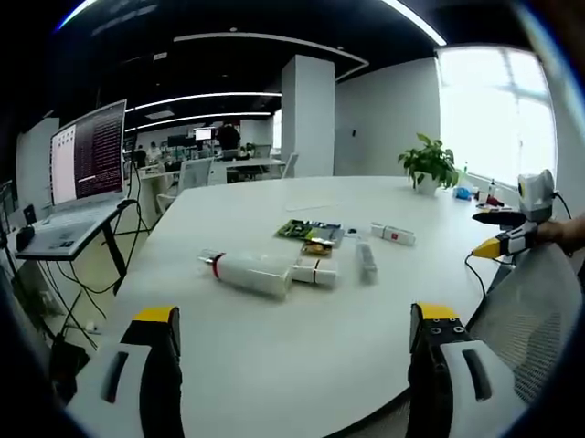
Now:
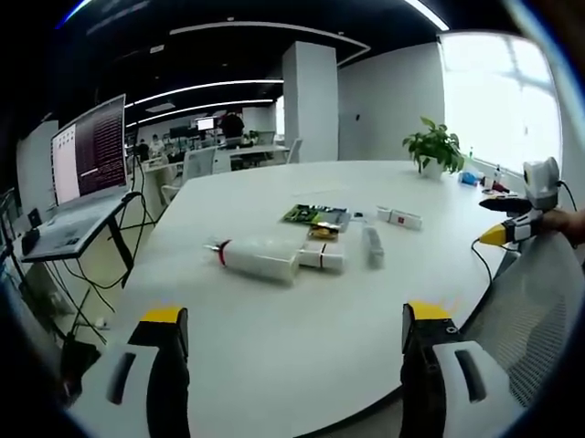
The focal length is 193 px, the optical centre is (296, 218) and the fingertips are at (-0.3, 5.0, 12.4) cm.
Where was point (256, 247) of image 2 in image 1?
[250, 261]
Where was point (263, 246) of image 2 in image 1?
[257, 261]
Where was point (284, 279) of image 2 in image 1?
[277, 294]
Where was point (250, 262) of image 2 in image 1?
[243, 276]
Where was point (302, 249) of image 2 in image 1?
[295, 265]
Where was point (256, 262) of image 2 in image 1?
[249, 276]
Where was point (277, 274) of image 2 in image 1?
[270, 288]
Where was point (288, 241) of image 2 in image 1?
[282, 256]
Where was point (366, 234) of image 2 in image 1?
[359, 251]
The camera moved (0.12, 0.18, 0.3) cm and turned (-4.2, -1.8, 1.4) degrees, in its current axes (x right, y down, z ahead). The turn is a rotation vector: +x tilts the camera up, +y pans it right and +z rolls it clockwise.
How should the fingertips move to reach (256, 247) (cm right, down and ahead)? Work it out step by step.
Match in image 1: (250, 261)
Lens distortion: small
Corrected for the turn = (250, 261) rotated by (4.2, 1.8, -1.4) degrees = (258, 247)
Disparity in x = 258 − 256 = 2 px, too small to triangulate
Estimated depth ≈ 30.1 cm
Right of the camera = (x − centre x) × depth / focal length = (256 − 296) × 30.1 / 193 = -6.2 cm
Down from the camera = (y − centre y) × depth / focal length = (247 − 218) × 30.1 / 193 = 4.5 cm
Offset = (right, down, depth) − fingertips = (-6.2, 4.5, 30.1) − (-0.3, 5.0, 12.4) = (-5.9, -0.5, 17.7) cm
If I closed now, would that point be between the fingertips? no
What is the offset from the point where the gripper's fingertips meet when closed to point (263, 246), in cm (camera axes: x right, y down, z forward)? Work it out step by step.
Match in image 1: (257, 261)
Lens distortion: small
Corrected for the turn = (257, 261) rotated by (4.2, 1.8, -1.4) degrees = (265, 247)
Disparity in x = 265 − 263 = 2 px, too small to triangulate
Estimated depth ≈ 30.3 cm
Right of the camera = (x − centre x) × depth / focal length = (263 − 296) × 30.3 / 193 = -5.2 cm
Down from the camera = (y − centre y) × depth / focal length = (246 − 218) × 30.3 / 193 = 4.4 cm
Offset = (right, down, depth) − fingertips = (-5.2, 4.4, 30.3) − (-0.3, 5.0, 12.4) = (-4.9, -0.6, 17.9) cm
If I closed now, would that point be between the fingertips? no
